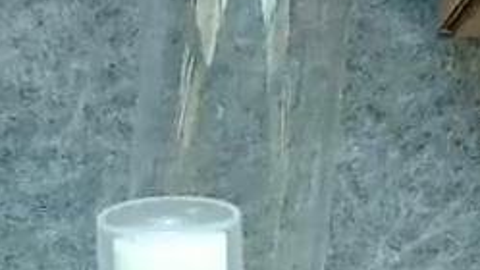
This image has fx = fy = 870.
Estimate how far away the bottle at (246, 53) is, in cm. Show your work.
Real size ≈ 4.6 cm
Endpoints: (143, 44), (343, 63)
Apparent size = sqrt((343 - 143)^2 + (63 - 44)^2) = 201 px
Depth = focal length * real size / apparent size = 870 * 4.6 / 201 = 19.9 cm
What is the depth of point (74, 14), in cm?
20.5
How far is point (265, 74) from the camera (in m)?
0.200
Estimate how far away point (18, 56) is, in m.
0.206
